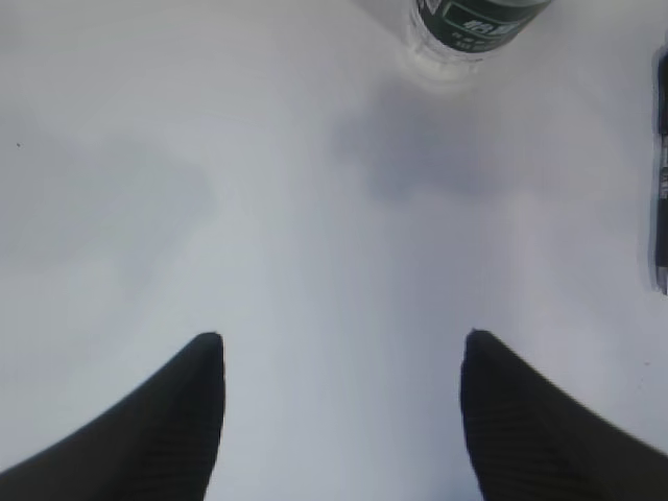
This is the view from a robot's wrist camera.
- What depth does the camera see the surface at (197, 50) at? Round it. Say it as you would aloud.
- Eleven inches
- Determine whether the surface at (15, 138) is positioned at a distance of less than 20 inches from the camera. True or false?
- True
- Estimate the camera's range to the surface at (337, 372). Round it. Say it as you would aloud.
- Eleven inches
